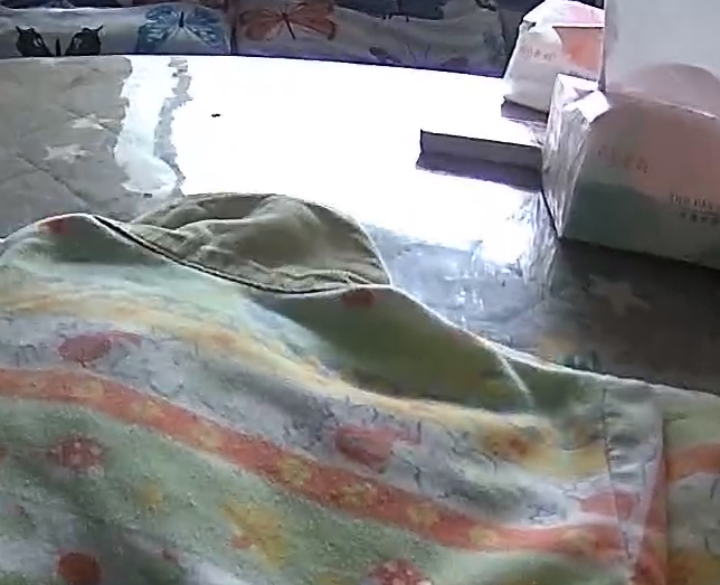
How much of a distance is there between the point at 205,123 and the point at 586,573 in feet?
1.143

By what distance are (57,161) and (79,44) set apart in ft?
4.605

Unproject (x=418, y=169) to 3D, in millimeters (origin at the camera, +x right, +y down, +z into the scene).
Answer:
(31, -63, 425)

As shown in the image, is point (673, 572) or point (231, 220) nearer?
point (673, 572)

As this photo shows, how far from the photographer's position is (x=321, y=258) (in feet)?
0.970

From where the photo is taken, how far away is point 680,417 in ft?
0.764

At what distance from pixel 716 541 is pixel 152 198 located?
27.4 centimetres

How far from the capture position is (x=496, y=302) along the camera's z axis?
320 mm

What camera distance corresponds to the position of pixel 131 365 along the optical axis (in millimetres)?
211

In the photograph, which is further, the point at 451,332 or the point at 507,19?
the point at 507,19

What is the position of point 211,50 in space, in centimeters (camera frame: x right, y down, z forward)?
(-29.6, -51.9, 170.9)

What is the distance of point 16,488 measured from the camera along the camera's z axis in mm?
173

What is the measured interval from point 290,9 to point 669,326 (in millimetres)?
1619

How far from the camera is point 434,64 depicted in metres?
1.810

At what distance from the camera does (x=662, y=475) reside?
21.2 centimetres

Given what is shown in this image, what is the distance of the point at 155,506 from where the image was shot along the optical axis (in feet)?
0.565

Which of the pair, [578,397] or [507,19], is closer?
[578,397]

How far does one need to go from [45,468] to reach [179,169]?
243 millimetres

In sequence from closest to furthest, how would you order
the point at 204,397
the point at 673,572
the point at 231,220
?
the point at 673,572 < the point at 204,397 < the point at 231,220

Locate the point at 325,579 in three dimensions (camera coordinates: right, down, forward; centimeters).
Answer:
(-0.6, 6.1, 17.1)

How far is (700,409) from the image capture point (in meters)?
0.238

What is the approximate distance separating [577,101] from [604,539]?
241mm

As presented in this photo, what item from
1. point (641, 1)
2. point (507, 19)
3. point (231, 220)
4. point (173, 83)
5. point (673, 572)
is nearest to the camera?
point (673, 572)
